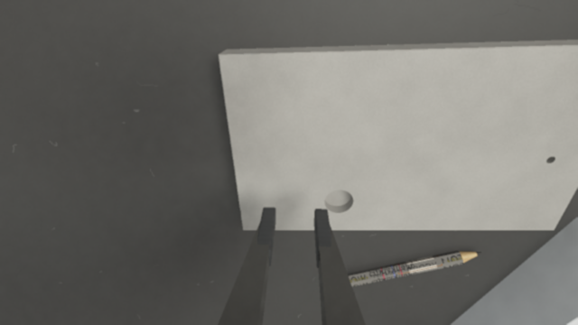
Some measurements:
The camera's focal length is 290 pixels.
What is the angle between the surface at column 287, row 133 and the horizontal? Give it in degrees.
0
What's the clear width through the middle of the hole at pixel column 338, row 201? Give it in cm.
2
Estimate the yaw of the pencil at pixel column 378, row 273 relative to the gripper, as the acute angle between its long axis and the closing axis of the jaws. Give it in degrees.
21
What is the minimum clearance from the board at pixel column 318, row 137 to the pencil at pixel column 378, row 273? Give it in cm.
3
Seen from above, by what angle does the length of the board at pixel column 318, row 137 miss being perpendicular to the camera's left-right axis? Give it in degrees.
85
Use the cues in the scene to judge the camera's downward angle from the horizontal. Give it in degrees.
61
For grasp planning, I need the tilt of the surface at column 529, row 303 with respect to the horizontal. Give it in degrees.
90
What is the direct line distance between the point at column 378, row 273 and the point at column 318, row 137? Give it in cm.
13
